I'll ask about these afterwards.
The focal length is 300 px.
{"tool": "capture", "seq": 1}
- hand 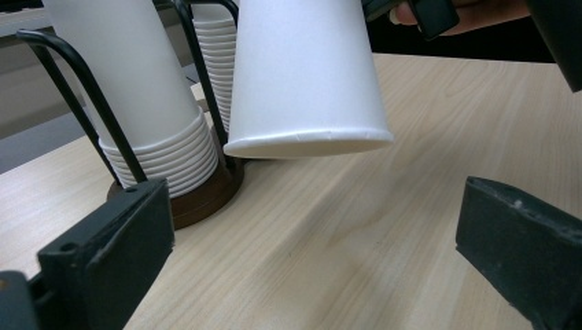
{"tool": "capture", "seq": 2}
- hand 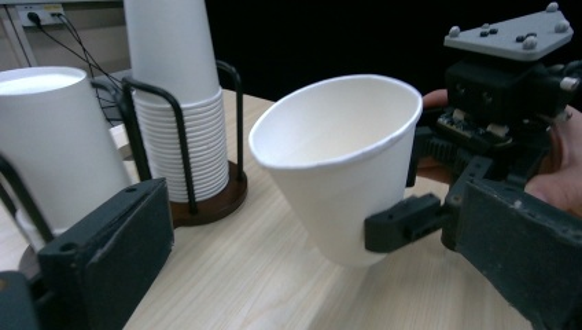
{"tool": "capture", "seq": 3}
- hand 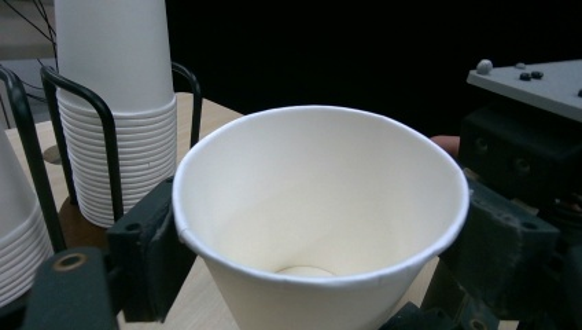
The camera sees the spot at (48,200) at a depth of 0.16 m.
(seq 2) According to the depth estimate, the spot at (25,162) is 0.17 m from the camera.
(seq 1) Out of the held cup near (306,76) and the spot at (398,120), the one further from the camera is the spot at (398,120).
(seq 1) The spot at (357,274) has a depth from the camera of 0.16 m.
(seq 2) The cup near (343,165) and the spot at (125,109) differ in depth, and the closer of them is the cup near (343,165).
